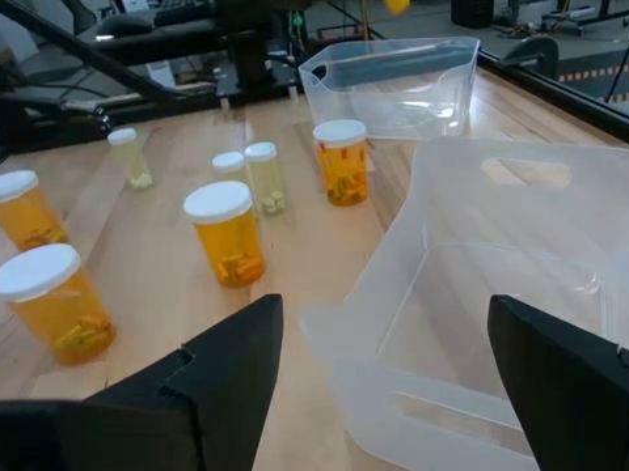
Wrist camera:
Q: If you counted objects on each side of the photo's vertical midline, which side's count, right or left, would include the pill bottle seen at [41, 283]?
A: left
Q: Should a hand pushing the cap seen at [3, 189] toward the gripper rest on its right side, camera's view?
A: no
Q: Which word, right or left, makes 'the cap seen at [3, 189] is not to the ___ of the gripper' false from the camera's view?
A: left
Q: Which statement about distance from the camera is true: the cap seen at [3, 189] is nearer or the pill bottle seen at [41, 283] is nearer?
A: the pill bottle is nearer
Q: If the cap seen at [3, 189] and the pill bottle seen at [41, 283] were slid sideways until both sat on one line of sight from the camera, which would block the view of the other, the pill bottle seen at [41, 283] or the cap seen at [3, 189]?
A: the pill bottle
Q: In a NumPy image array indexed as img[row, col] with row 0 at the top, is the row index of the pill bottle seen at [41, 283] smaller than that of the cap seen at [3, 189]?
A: no
